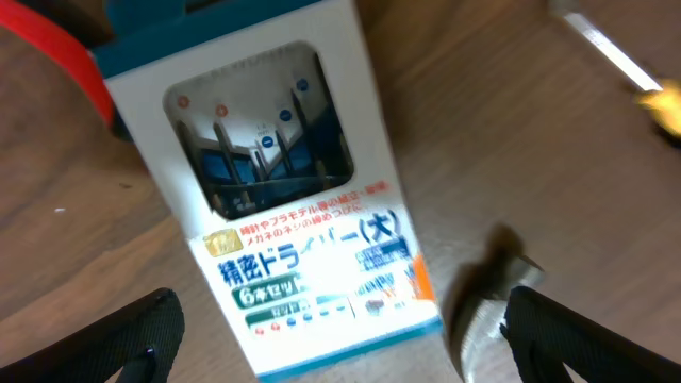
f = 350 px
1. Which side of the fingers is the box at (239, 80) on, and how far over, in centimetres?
3.3 centimetres to the left.
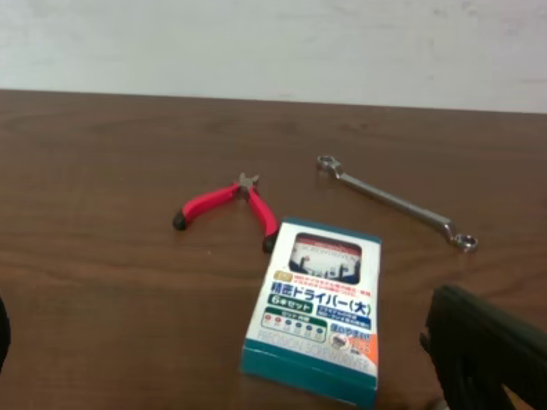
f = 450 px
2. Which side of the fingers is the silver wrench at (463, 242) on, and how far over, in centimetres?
21.2 centimetres to the right.
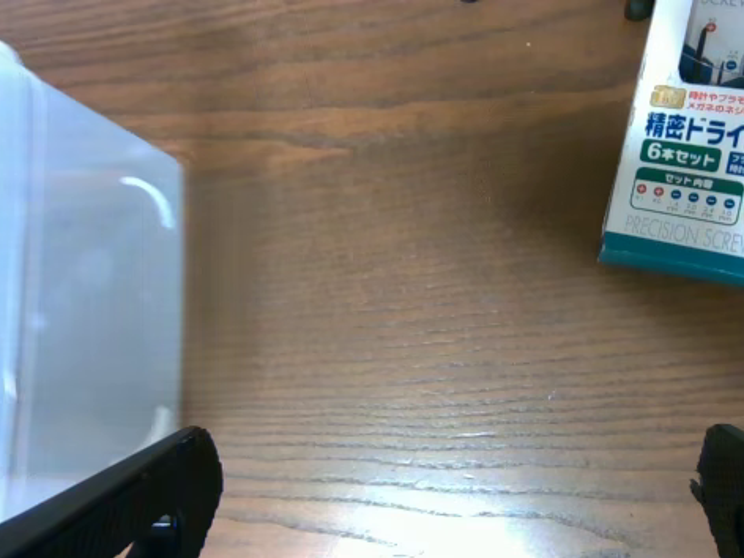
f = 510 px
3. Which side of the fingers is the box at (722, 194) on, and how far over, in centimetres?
10.1 centimetres to the right.
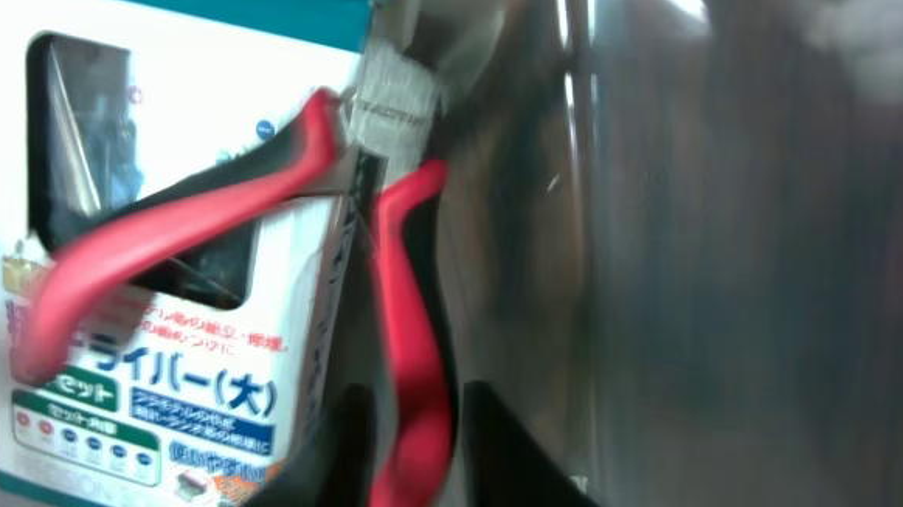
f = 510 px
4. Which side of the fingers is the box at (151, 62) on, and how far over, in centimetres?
4.7 centimetres to the left.
